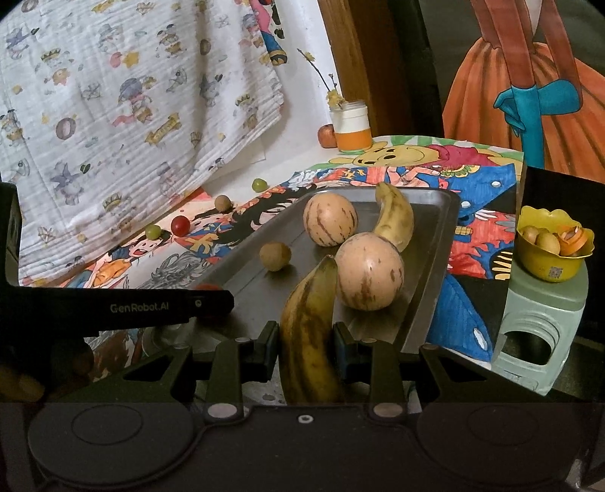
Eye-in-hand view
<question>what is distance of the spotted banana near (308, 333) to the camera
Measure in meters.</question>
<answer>Approximately 0.116 metres</answer>
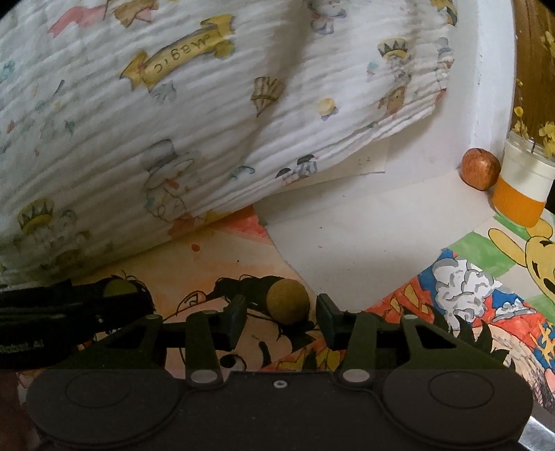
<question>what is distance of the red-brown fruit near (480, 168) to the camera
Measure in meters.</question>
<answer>Approximately 0.277 metres</answer>
